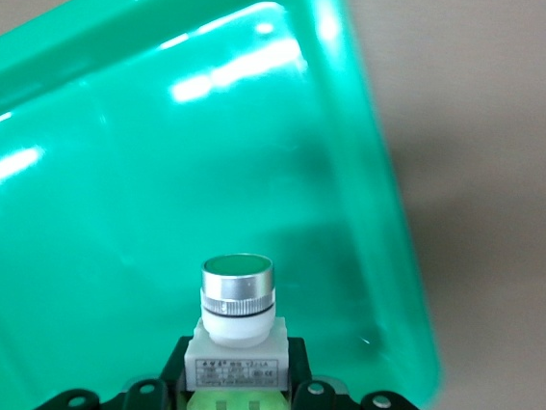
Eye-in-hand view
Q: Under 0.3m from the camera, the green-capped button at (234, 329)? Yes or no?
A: Yes
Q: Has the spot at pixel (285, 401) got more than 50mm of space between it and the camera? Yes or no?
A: Yes
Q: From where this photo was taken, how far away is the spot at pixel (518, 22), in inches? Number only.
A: 6.8
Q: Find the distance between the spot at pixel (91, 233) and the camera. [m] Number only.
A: 0.237
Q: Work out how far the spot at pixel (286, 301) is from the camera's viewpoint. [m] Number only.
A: 0.233
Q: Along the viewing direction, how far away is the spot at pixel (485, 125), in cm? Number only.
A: 18.8
